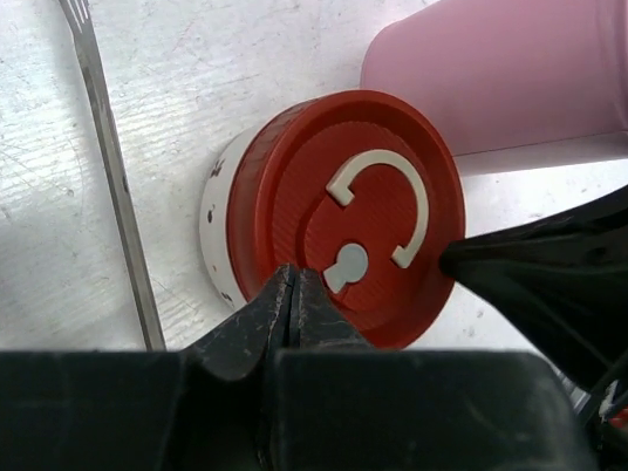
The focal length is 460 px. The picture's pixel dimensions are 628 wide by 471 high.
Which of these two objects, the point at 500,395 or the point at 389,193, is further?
the point at 389,193

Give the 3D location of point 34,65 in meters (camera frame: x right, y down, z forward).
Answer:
(-0.112, -0.068, 0.180)

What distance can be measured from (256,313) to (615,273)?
110mm

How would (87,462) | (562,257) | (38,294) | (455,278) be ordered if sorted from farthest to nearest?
(455,278) → (38,294) → (562,257) → (87,462)

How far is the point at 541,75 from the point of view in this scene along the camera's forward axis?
0.185 meters

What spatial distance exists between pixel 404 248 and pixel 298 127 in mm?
73

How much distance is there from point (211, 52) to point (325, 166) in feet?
0.296

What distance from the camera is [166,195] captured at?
0.692 ft

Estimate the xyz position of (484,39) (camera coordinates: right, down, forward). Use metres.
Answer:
(0.077, -0.088, 0.204)

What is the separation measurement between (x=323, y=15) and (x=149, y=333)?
19.3 centimetres

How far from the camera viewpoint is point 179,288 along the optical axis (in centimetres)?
21.5

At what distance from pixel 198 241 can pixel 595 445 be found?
1.380ft

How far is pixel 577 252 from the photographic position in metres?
0.153

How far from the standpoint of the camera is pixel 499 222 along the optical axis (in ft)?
1.153

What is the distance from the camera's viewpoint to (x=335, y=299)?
0.186 metres

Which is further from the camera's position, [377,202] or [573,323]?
[377,202]

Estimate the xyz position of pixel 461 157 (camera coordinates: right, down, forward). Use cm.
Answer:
(7.9, -4.2, 24.6)

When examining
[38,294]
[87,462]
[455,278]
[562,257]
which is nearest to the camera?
[87,462]

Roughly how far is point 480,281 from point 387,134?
7.5 centimetres

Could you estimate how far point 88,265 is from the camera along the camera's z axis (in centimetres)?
19.3

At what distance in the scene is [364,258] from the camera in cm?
19.3

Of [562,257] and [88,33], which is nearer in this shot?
[562,257]

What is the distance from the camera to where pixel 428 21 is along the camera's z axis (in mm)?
241
